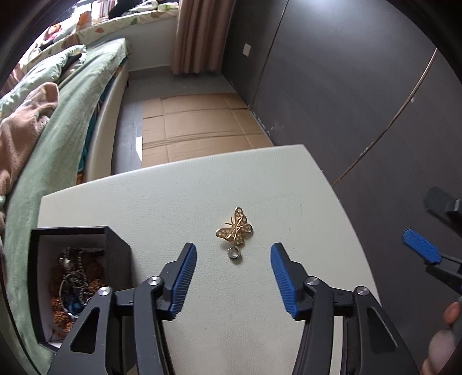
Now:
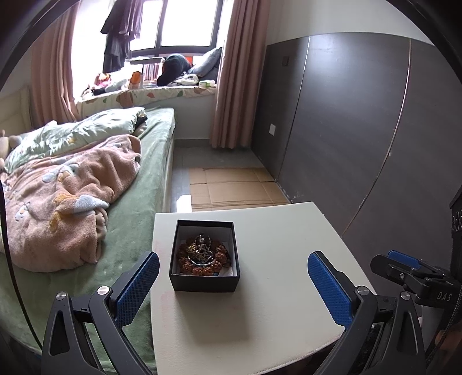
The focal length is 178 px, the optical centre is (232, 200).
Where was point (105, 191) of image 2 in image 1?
[1, 180]
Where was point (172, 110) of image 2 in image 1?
[122, 39]
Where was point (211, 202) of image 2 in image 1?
[167, 138]
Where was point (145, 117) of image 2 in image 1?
[79, 54]
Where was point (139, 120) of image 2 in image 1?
[70, 60]
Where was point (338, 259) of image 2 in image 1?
[343, 267]
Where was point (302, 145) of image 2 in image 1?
[285, 67]
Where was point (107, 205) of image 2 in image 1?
[2, 200]
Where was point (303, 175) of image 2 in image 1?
[285, 103]
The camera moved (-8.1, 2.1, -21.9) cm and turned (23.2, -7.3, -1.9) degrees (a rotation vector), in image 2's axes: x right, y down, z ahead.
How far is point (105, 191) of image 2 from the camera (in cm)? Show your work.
Same point in image 1: (1, 180)
Lens distortion: too large to triangulate
Depth ≈ 37.2 cm
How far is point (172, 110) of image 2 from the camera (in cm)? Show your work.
Same point in image 1: (122, 39)
Lens distortion: too large to triangulate
Depth ≈ 131.5 cm
